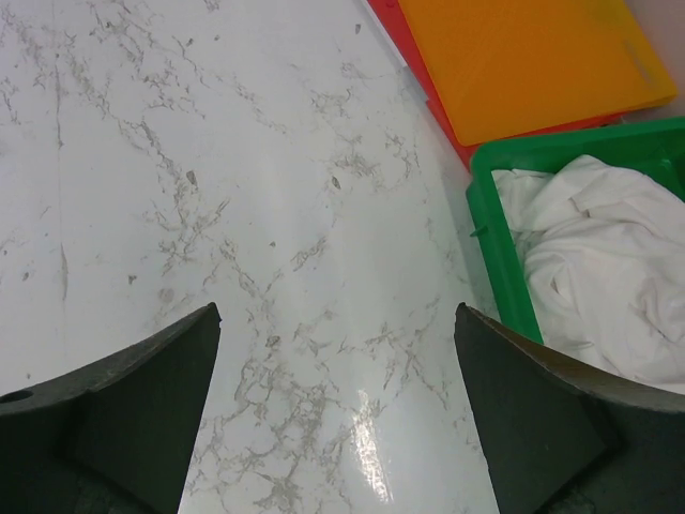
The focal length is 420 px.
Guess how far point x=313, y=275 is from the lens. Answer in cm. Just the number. 35.6
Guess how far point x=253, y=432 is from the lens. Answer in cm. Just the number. 32.1
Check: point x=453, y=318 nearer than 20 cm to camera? No.
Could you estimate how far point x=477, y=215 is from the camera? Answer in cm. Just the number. 36.6
